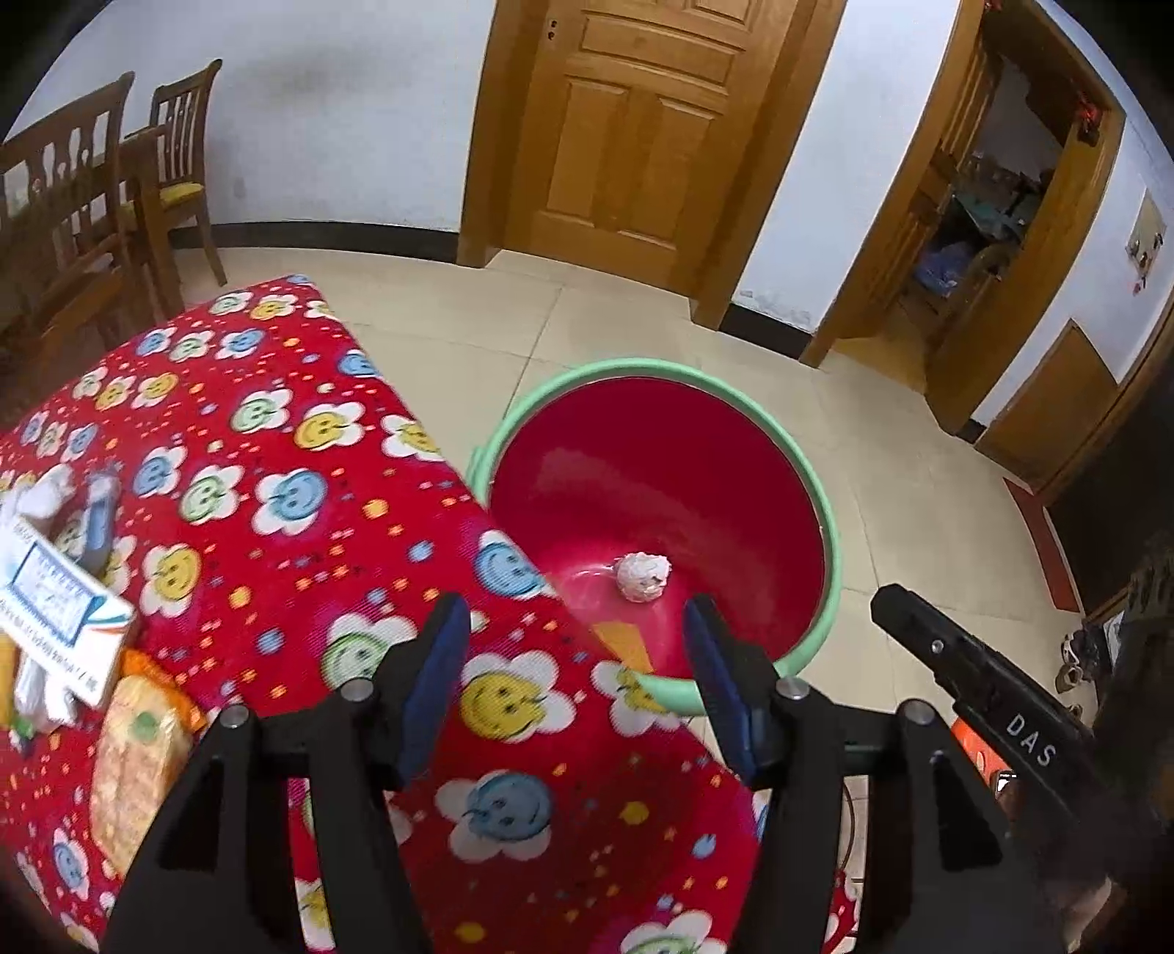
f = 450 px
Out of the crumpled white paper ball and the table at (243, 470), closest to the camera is the table.
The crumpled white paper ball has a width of 6 cm.
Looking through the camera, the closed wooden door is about 116 cm away.
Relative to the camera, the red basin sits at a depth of 33 cm.
